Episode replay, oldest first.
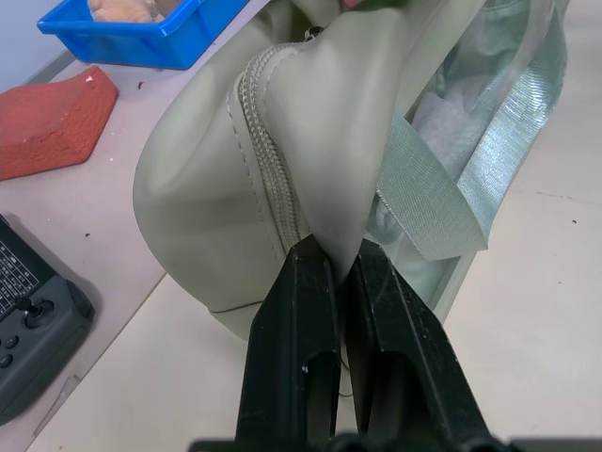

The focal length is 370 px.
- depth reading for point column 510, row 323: 194mm
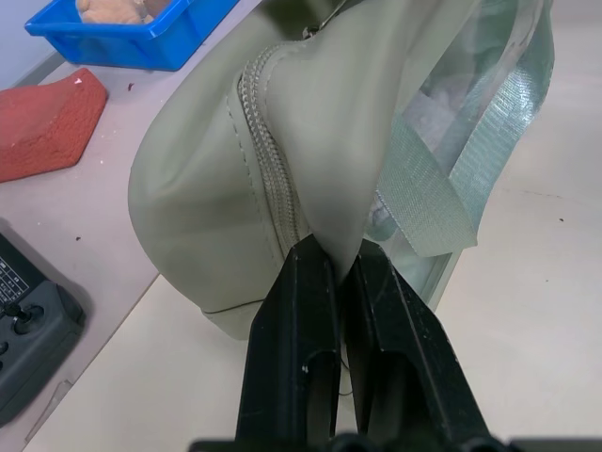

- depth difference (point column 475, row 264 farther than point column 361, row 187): 145mm
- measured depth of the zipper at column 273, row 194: 95mm
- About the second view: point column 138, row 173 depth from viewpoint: 97mm
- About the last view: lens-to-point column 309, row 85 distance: 80mm
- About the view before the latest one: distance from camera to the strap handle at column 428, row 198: 119mm
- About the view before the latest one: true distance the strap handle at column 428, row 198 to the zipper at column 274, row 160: 55mm
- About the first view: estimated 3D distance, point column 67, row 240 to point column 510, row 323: 355mm
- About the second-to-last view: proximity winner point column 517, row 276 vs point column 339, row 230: Point column 339, row 230
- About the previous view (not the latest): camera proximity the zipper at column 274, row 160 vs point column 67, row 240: The zipper at column 274, row 160
